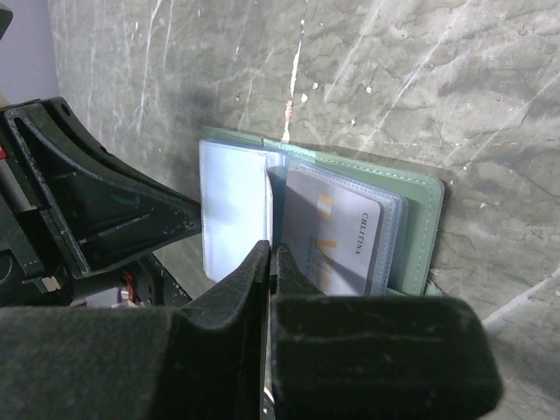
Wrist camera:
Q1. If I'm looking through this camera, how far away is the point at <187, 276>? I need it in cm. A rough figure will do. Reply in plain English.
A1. I'd estimate 30 cm.

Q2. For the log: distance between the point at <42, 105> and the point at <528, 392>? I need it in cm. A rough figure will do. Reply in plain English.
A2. 26 cm or so.

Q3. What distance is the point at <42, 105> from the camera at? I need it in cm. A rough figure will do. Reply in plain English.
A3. It's roughly 19 cm from the lens.

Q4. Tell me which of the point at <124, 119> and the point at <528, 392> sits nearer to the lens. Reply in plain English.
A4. The point at <528, 392> is in front.

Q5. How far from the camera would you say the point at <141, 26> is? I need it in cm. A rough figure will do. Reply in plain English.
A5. I'd say 27 cm.

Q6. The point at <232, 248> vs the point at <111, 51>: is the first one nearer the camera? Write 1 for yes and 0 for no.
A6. 1

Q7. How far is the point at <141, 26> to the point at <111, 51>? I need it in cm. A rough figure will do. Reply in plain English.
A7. 8 cm or so.

